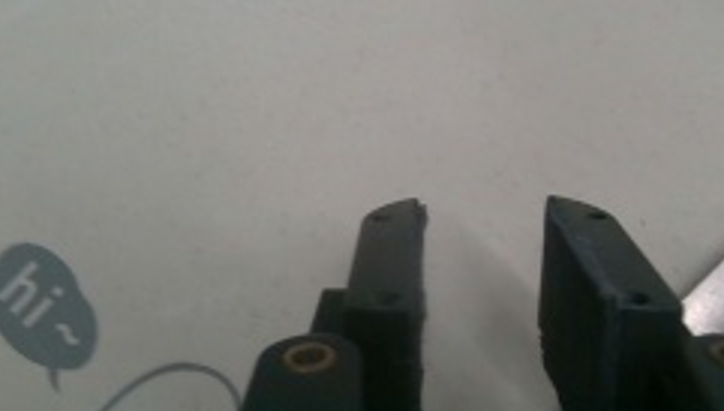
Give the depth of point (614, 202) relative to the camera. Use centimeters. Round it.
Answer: It's 13 centimeters away.
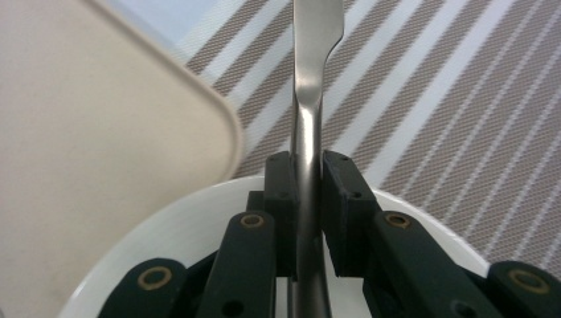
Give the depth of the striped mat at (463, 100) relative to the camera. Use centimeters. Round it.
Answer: It's 17 centimeters away.
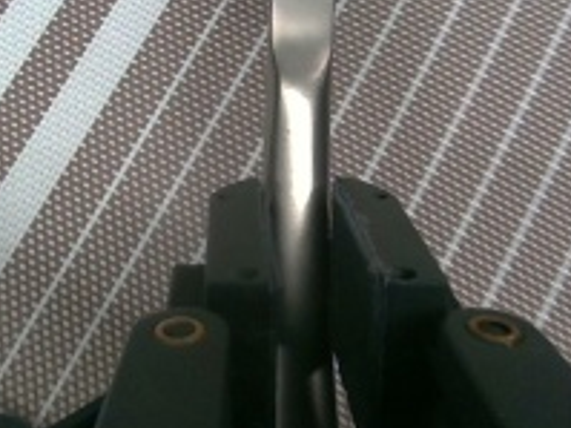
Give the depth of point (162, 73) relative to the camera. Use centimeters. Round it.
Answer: It's 15 centimeters away.
